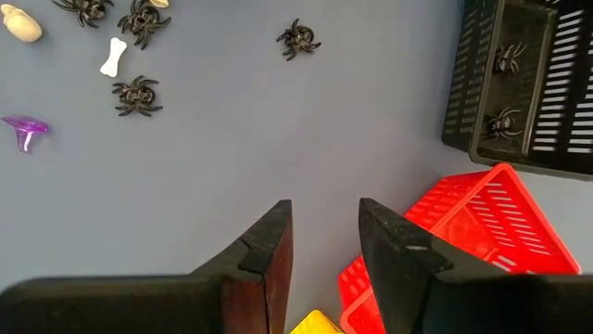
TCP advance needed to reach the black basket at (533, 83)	0.173 meters
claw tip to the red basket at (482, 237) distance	0.223 meters
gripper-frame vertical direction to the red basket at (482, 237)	Down
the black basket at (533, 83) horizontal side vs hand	Right
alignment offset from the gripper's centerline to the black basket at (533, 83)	0.197 meters to the right, 0.032 meters up
